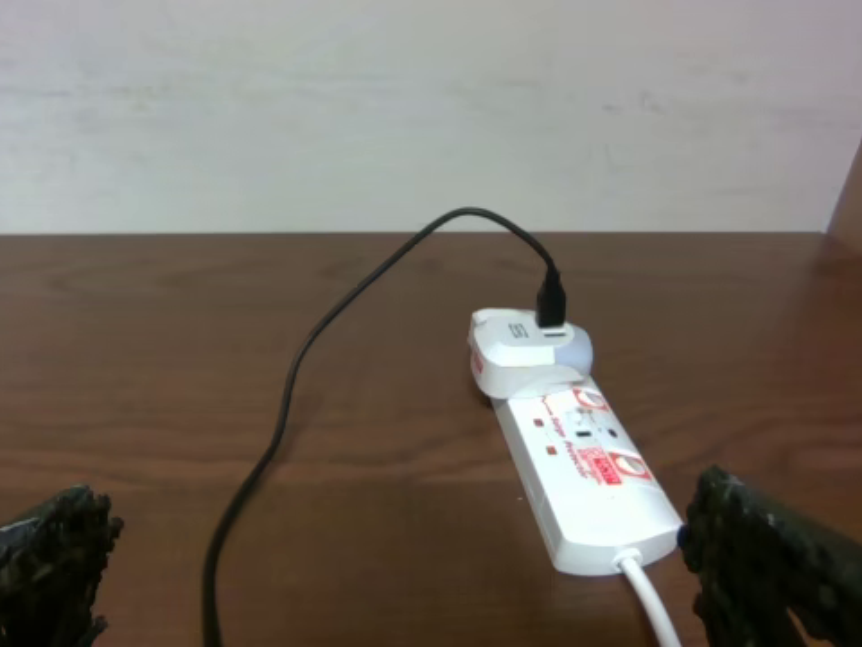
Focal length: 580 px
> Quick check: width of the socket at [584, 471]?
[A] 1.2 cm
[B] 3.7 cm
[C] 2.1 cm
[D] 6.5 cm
[D]
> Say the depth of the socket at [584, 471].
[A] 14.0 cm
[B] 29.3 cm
[B]
